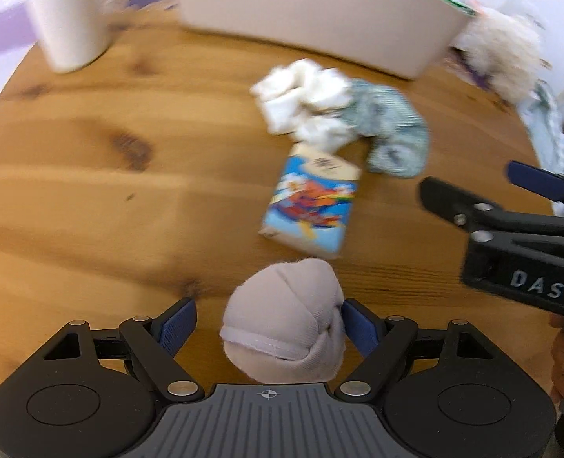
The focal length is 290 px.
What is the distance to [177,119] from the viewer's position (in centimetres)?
19.2

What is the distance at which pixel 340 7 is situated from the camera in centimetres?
18.4

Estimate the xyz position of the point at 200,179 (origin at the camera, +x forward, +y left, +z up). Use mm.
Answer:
(183, 53, 32)

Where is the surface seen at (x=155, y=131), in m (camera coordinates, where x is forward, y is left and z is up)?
(0.186, 0.089, 0.071)

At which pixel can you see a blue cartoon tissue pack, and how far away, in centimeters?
(309, 207), 16.7 centimeters

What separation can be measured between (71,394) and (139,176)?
0.155 metres

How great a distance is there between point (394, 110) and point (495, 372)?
15.7cm

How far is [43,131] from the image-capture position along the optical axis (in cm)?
15.5

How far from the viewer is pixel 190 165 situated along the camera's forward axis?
0.184 metres

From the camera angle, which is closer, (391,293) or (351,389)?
(351,389)

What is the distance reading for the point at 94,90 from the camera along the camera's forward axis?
0.182 meters

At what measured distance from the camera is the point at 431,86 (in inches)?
10.75

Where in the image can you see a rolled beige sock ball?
(284, 313)

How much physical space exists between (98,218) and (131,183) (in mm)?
33

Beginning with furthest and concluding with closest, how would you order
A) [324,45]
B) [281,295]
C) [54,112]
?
[324,45], [54,112], [281,295]

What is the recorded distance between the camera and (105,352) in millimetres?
79

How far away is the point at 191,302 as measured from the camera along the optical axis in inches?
4.84

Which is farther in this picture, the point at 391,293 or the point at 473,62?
the point at 473,62

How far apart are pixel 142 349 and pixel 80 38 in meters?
0.244
